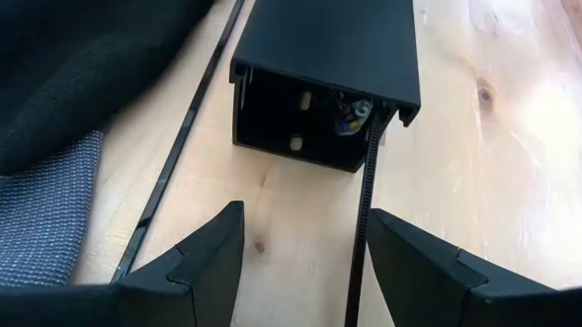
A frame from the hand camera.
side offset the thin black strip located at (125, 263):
Left by 65 mm
